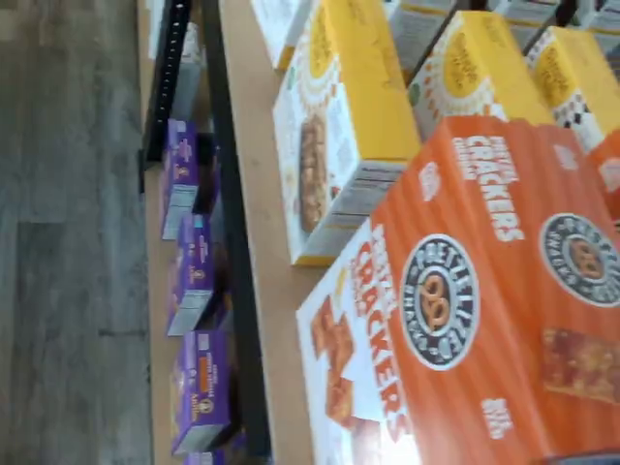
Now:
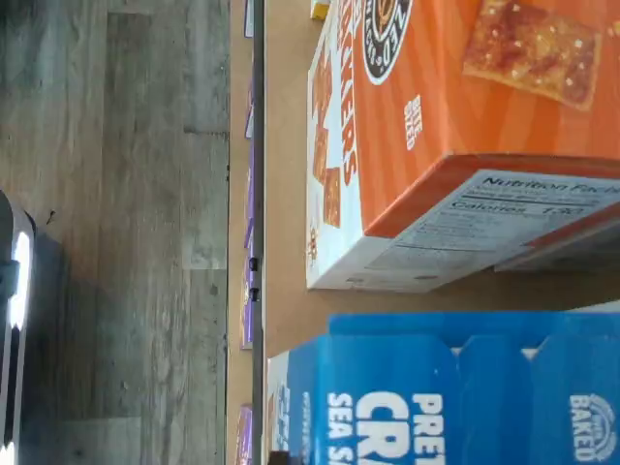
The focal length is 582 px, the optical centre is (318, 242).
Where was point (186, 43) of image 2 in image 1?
[100, 247]
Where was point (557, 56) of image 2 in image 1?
[598, 369]
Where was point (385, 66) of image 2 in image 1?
[444, 359]
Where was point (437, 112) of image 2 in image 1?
[530, 420]
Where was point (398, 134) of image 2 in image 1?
[476, 421]
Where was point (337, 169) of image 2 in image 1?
[375, 422]
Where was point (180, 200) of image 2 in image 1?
[96, 408]
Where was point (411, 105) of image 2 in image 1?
[491, 403]
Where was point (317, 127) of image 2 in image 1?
[329, 372]
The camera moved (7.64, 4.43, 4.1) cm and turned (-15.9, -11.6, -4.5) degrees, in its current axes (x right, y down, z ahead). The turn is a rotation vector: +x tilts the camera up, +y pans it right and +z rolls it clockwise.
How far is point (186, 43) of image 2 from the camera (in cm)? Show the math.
In image 1: (100, 247)
Lens distortion: small
With the camera's turn undone = (100, 247) rotated by (15.9, 11.6, 4.5) degrees = (228, 73)
Disparity in x = 228 - 186 = 42 px
Pixels from centre = 228 - 318 = -90 px
Depth = (focal length * move right - pixels from centre * move ahead) / disparity = (582 * 7.64 - (-90) * 4.1) / 42 = (4446.48 - (-369)) / 42 = 4815.48 / 42 = 114.7 cm
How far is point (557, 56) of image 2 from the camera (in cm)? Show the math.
In image 1: (598, 369)
Lens distortion: small
With the camera's turn undone = (598, 369) rotated by (15.9, 11.6, 4.5) degrees = (744, 239)
Disparity in x = 744 - 557 = 187 px
Pixels from centre = 744 - 318 = 426 px
Depth = (focal length * move right - pixels from centre * move ahead) / disparity = (582 * 7.64 - 426 * 4.1) / 187 = (4446.48 - 1746.6) / 187 = 2699.88 / 187 = 14.4 cm
